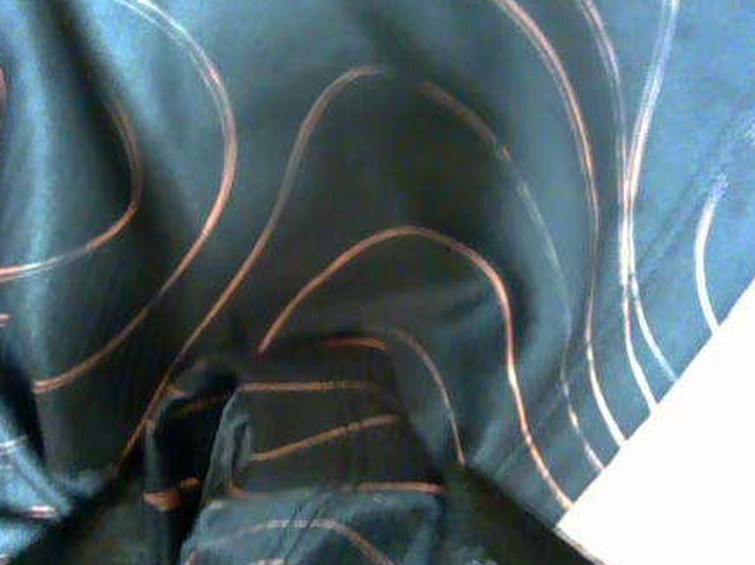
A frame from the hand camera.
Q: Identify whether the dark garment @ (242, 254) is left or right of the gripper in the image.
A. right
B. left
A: B. left
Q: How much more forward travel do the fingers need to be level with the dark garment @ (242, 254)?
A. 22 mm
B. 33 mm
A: A. 22 mm
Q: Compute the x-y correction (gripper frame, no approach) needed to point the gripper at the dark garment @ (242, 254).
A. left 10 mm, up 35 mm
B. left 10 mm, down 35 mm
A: A. left 10 mm, up 35 mm
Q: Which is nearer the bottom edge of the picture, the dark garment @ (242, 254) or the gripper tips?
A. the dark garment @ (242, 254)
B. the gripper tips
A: B. the gripper tips
